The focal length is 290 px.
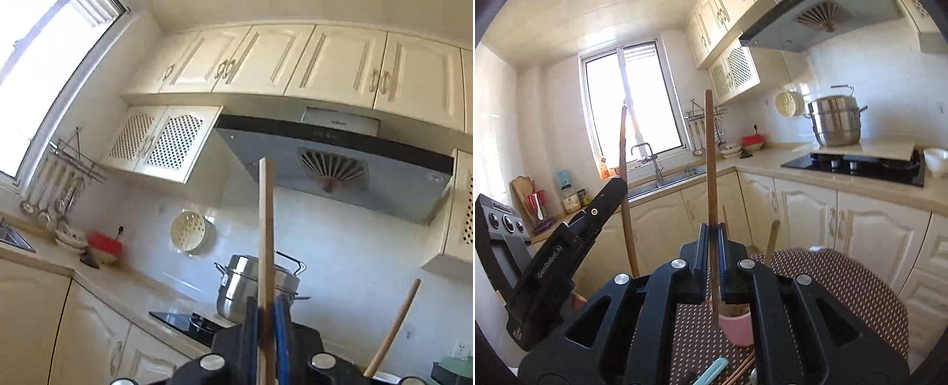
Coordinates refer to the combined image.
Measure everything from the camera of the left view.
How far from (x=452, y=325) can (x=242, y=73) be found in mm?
1487

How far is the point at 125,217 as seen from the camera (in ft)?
6.05

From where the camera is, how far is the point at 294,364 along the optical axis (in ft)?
0.22

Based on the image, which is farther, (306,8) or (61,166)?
(61,166)

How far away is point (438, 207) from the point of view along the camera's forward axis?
95.0cm

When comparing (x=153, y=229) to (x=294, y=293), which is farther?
(x=153, y=229)

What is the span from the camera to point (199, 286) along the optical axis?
1.43m

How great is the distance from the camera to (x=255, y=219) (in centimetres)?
145.6

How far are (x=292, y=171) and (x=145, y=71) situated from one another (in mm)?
1180

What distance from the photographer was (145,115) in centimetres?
167.4

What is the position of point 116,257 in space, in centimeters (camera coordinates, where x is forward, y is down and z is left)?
(164.2, 37.7, 73.9)

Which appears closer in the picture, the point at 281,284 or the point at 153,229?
the point at 281,284

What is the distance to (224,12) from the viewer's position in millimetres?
1513

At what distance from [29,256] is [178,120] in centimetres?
100.8

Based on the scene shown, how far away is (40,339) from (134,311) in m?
0.52

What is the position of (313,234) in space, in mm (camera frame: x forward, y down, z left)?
(1301, 191, -354)

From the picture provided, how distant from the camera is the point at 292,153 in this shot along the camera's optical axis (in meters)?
1.09
